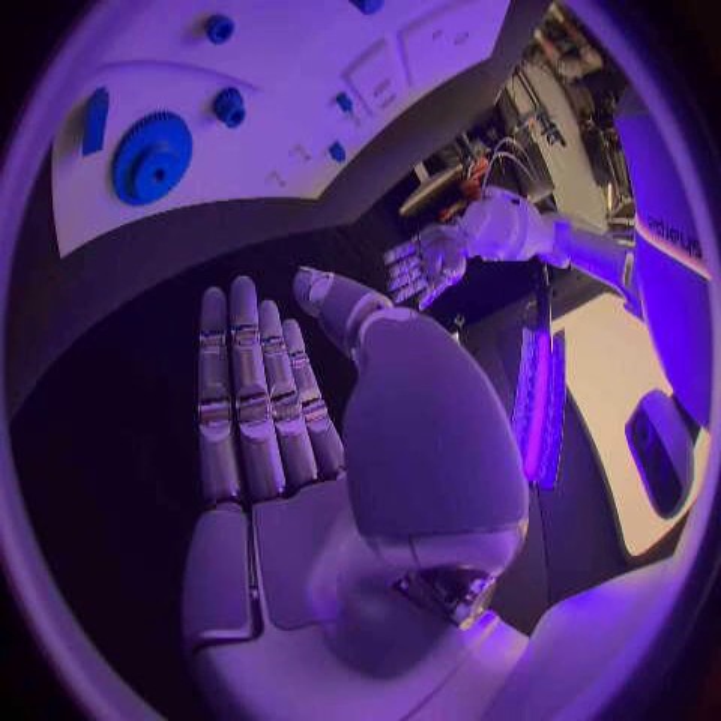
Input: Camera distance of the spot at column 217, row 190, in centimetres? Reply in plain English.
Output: In this image, the depth of the spot at column 217, row 190 is roughly 15.7 centimetres.
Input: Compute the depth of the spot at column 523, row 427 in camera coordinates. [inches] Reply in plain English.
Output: Seen from the camera, the spot at column 523, row 427 lies at a depth of 15.8 inches.
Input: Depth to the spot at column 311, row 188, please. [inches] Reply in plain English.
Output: In camera coordinates, the spot at column 311, row 188 has a depth of 12.2 inches.
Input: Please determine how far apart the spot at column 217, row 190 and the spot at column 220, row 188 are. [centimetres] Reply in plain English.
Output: The spot at column 217, row 190 and the spot at column 220, row 188 sit about 0.4 centimetres from each other.
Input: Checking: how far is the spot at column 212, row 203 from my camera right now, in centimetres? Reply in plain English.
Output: Relative to the camera, the spot at column 212, row 203 sits at a depth of 17.4 centimetres.
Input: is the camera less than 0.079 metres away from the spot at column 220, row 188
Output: nope
